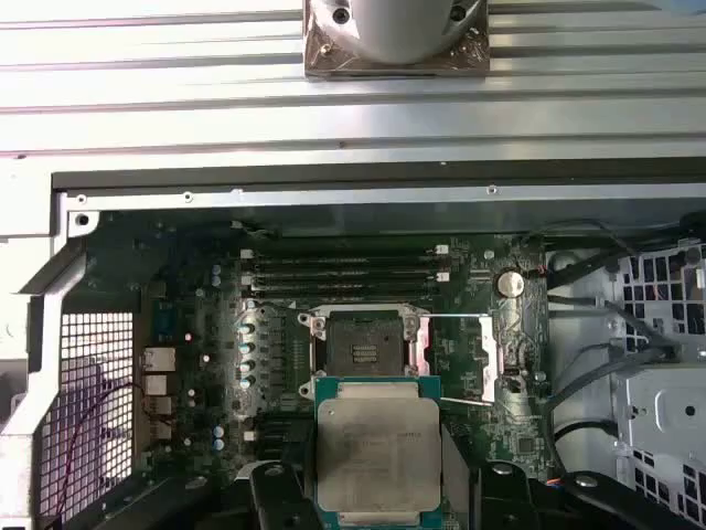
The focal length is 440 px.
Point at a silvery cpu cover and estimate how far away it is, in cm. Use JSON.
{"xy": [354, 38], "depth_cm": 35.2}
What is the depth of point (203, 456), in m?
0.34
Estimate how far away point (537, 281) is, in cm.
34.1
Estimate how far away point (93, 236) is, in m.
0.22
